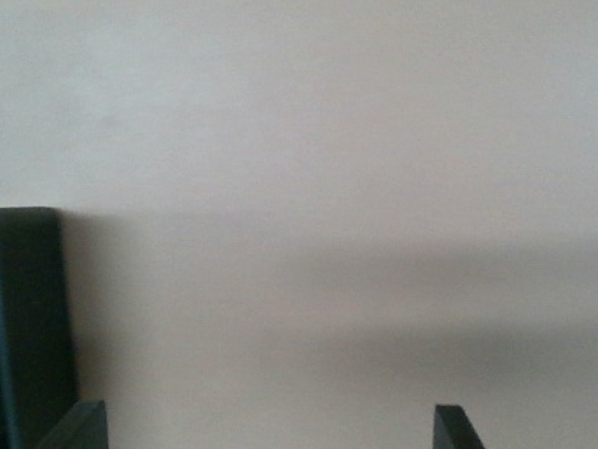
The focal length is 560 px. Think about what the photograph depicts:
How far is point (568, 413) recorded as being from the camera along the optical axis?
0.41 m

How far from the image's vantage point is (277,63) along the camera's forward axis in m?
0.40

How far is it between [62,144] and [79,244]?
0.249 feet

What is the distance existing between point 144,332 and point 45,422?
90 mm

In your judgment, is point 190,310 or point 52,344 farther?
point 190,310

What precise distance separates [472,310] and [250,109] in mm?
221

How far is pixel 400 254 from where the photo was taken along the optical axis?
0.41 meters

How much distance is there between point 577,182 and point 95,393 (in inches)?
15.57

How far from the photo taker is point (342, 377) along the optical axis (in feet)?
1.38

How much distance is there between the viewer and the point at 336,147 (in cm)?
40.3

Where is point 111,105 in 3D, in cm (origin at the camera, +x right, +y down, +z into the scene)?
(-13.8, -8.8, 41.0)

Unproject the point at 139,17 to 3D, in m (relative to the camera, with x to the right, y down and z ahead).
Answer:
(-0.115, -0.150, 0.402)

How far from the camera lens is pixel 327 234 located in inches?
16.14

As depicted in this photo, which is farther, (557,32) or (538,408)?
(538,408)

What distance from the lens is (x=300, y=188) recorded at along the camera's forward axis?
16.05 inches

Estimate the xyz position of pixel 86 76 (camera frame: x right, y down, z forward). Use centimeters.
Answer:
(-15.6, -10.9, 40.9)

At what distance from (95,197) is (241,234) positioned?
0.371 ft

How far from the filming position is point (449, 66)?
39.2 cm

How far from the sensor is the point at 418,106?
39.6 cm

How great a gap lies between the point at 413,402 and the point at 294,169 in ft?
0.65
